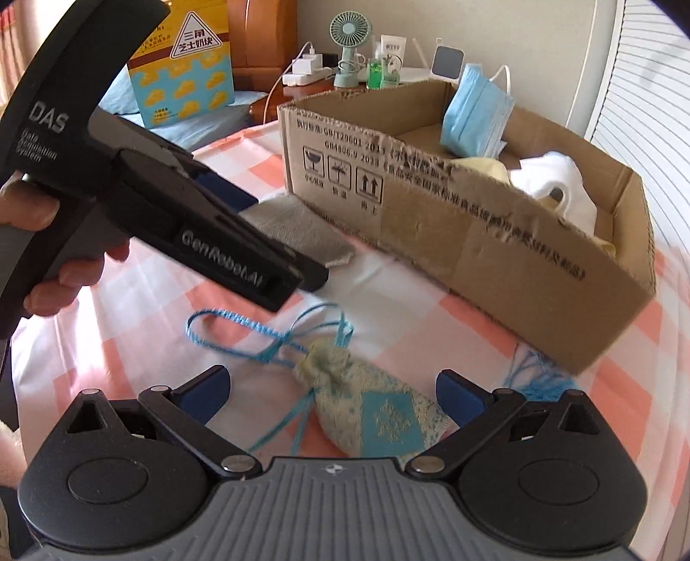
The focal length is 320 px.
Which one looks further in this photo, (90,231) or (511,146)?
(511,146)

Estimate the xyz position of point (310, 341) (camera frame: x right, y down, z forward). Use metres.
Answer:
(-0.013, 0.023, 0.167)

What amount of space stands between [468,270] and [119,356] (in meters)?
0.206

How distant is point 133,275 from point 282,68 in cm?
74.9

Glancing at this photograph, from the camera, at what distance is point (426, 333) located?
0.561ft

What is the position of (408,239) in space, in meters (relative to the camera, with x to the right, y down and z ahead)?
(0.043, -0.034, 0.185)

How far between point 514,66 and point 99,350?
3.345 ft

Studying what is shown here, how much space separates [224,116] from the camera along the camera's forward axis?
2.003ft

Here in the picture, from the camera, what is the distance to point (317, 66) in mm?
664

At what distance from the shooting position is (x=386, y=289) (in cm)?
19.0

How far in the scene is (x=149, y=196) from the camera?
3.38 inches

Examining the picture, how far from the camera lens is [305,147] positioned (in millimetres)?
200

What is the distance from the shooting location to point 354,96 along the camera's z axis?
0.772 feet

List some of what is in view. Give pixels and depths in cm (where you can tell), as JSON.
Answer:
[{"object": "yellow-and-blue carton", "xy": [186, 74], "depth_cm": 53.4}, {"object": "blue cord", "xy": [242, 332]}, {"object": "green-and-blue drawstring sachet", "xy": [375, 414], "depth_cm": 12.3}]

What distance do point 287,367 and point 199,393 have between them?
6.0 cm

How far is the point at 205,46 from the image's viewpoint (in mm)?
508

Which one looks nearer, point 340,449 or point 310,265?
point 340,449

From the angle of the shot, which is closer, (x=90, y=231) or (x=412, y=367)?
(x=90, y=231)
